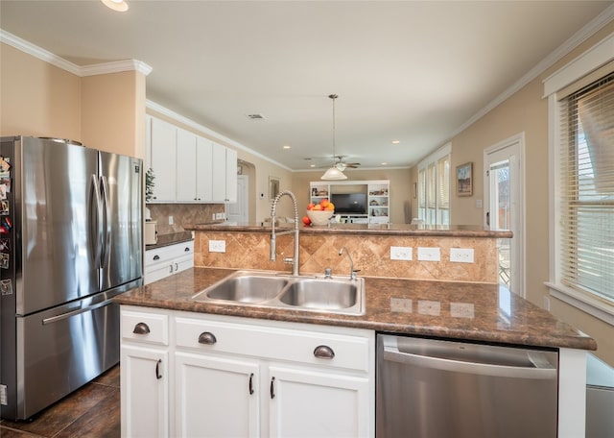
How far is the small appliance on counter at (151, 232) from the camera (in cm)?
282.4
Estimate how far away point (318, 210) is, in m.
1.874
